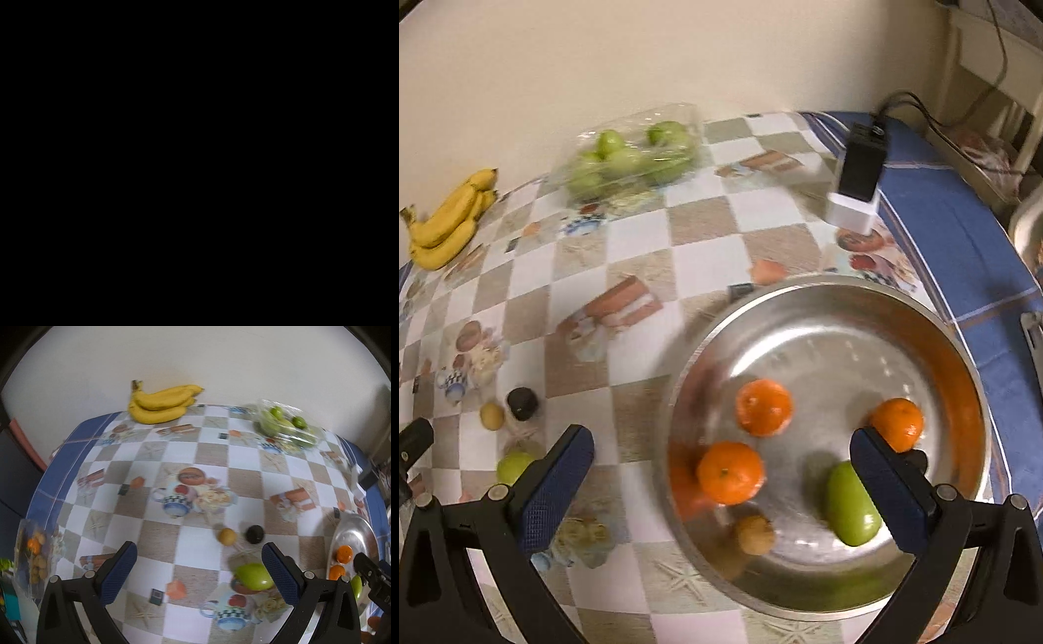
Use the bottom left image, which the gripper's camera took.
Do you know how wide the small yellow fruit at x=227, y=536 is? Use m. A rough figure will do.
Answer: 0.03 m.
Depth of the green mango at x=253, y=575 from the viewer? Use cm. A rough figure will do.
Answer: 16 cm.
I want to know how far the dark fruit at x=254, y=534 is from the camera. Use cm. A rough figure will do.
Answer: 20 cm.
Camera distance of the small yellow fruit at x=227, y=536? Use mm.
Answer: 200 mm.
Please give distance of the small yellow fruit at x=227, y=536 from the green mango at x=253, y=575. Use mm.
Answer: 65 mm.
